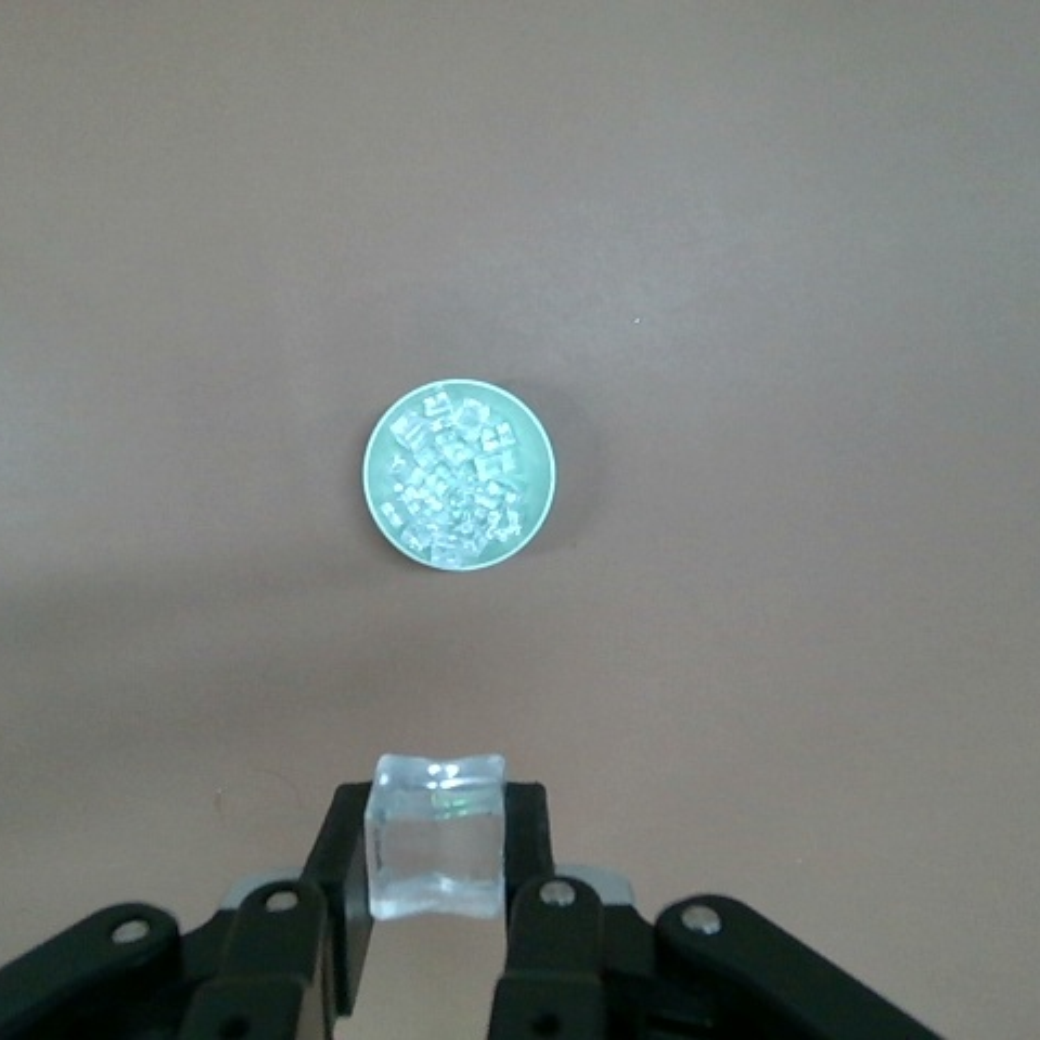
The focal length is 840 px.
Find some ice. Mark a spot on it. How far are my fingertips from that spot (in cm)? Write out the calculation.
Where the fingertips would meet: at (439, 828), depth ≈ 16.4 cm
Ice: at (434, 813), depth ≈ 14.2 cm
Forward = object depth - fingertip depth = 14.2 - 16.4 = -2.2 cm
Right of the fingertips ≈ 0.1 cm
Down from the fingertips ≈ -1.1 cm
Straight-line distance = √(forward² + right² + down²) = √((-2.2)² + 0.1² + (-1.1)²) = 2.5 cm
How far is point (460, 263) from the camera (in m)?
0.614
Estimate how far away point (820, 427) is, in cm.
63.3
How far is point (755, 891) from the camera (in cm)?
68.9
